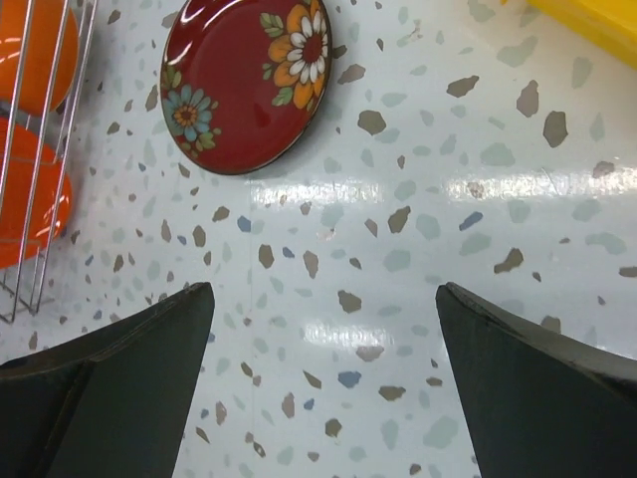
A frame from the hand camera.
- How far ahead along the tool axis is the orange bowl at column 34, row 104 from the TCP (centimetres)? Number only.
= 25.0
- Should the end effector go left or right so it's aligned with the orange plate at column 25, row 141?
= left
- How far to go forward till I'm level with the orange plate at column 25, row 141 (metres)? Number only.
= 0.218
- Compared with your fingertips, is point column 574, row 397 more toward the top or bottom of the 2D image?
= bottom
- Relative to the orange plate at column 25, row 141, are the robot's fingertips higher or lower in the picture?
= lower
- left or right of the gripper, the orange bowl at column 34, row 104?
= left
